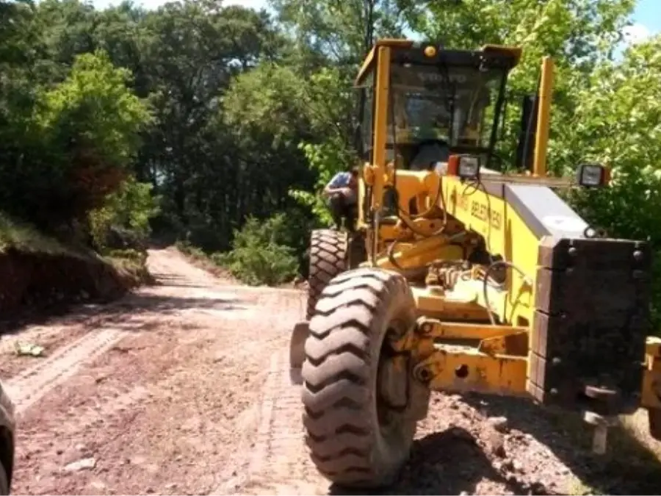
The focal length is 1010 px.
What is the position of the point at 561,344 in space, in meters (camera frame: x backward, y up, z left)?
(-5.44, -0.52, -1.25)

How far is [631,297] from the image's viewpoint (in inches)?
212

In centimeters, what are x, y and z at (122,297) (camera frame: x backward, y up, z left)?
(-2050, -100, 423)

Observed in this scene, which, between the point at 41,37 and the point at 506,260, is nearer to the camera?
the point at 506,260

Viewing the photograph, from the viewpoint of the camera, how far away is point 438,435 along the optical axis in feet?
23.8

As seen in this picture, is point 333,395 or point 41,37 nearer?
point 333,395

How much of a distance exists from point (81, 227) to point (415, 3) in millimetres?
12142

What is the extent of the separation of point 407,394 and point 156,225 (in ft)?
187

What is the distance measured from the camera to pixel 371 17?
31.6 m

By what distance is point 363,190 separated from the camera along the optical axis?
10459mm

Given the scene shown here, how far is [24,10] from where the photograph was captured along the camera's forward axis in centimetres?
2084

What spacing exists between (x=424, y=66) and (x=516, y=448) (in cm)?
388

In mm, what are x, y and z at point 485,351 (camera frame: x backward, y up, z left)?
(-6200, -638, -956)

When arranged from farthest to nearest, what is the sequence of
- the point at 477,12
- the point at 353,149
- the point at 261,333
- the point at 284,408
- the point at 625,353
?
the point at 477,12
the point at 261,333
the point at 353,149
the point at 284,408
the point at 625,353

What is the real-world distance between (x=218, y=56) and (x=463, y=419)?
2331 inches

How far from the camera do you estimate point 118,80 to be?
26.7 m

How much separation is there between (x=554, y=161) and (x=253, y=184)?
1846 inches

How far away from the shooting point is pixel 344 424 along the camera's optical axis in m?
5.64

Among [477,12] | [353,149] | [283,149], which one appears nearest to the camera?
[353,149]

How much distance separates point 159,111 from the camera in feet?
196

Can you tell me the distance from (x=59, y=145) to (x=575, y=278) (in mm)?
17326

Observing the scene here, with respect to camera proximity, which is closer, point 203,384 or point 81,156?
point 203,384

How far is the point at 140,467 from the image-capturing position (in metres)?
6.86
